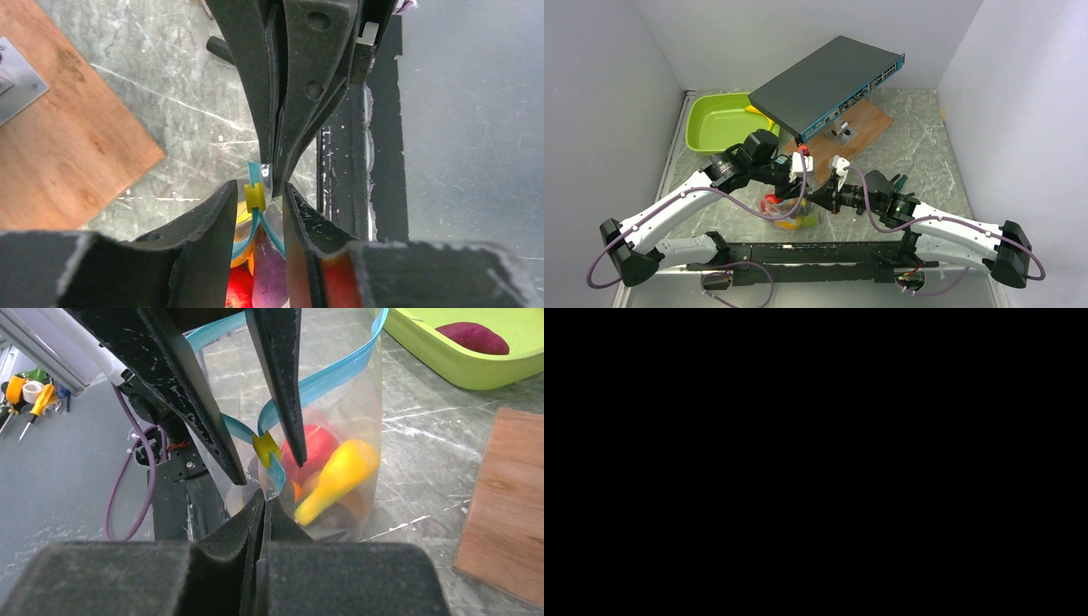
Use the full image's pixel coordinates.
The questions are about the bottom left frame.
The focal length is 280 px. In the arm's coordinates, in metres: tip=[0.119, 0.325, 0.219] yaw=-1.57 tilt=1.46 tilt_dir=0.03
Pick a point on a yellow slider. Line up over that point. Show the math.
Yellow slider: at (265, 448)
Spot straight below the gripper: (266, 495)
Offset right in the image ~ 0.006 m
Offset up in the image ~ 0.013 m
Image right, in the arm's axes = (cos(yaw), sin(yaw)) = (cos(-1.57), sin(-1.57)) = (0.001, -1.000)
Image up, in the arm's axes = (-sin(yaw), cos(yaw)) = (1.000, 0.001)
Move = offset right * image right + offset up * image up = 0.006 * (0.001, -1.000) + 0.013 * (1.000, 0.001) = (0.013, -0.006) m
New position = tip + move = (0.119, 0.325) + (0.013, -0.006) = (0.132, 0.319) m
Length of the move = sqrt(0.013**2 + (-0.006)**2) = 0.014 m
Lined up before moving (within 0.02 m)? 0.014 < 0.02, so yes
